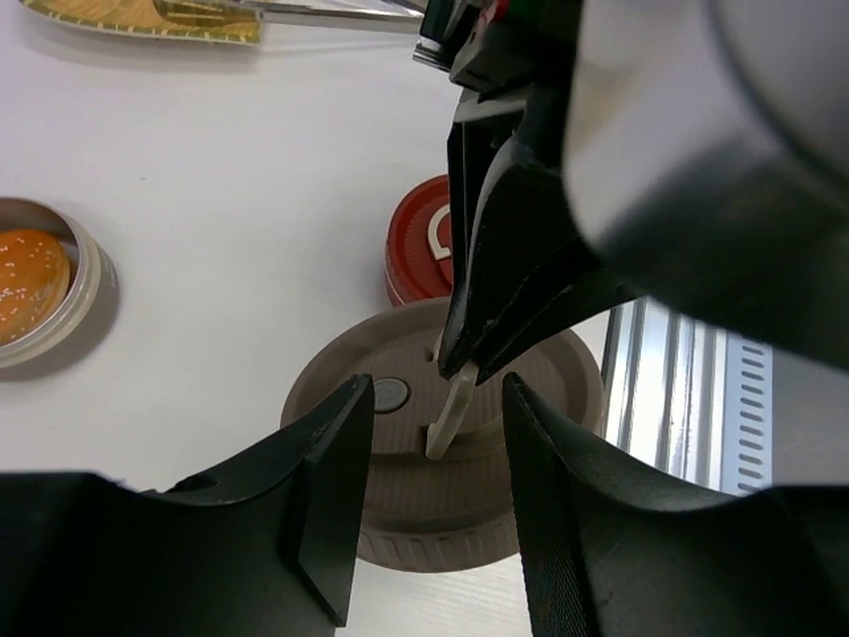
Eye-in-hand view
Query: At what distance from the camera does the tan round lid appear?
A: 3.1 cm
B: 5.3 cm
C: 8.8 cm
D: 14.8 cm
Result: D
